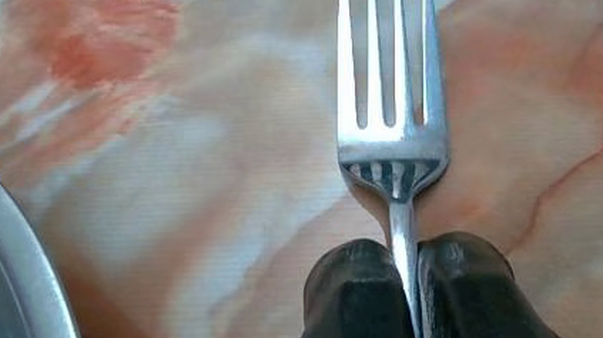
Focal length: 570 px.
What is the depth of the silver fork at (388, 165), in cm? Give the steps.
True size ≈ 2.3 cm
Edge pixels: (339, 165), (446, 165)
Size in pixels = 446 - 339 = 107 px
Distance from the camera = focal length · true size / size in pixels = 570 · 2.3 / 107 = 12.3 cm
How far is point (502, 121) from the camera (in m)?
0.124
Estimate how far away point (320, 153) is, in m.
0.124
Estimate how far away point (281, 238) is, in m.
0.114
